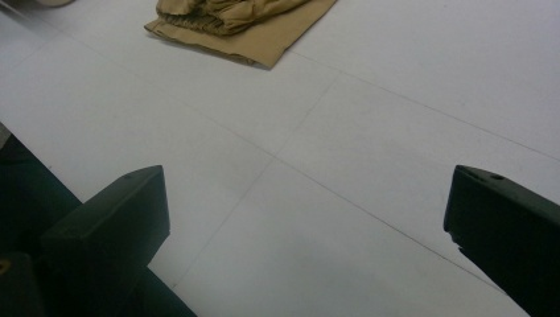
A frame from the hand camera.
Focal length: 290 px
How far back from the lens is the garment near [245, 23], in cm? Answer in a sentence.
The range from the camera to the garment near [245, 23] is 26.1 centimetres.
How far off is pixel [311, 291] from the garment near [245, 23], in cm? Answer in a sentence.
The straight-line distance between the garment near [245, 23] and pixel [311, 291] is 22.7 centimetres.
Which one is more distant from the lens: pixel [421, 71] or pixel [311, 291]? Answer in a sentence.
From the camera's viewpoint, the farther of pixel [421, 71] and pixel [311, 291] is pixel [421, 71].
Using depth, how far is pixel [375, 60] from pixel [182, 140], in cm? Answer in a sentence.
The vector from pixel [375, 60] to pixel [182, 140] has a length of 17.0 centimetres.
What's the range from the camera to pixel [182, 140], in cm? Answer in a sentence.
The distance between the camera and pixel [182, 140] comes out to 22.8 centimetres.
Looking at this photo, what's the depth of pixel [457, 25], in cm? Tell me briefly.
The picture puts pixel [457, 25] at a depth of 24.0 centimetres.
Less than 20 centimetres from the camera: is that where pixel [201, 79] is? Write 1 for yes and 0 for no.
0
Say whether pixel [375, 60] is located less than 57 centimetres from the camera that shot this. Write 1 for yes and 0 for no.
1
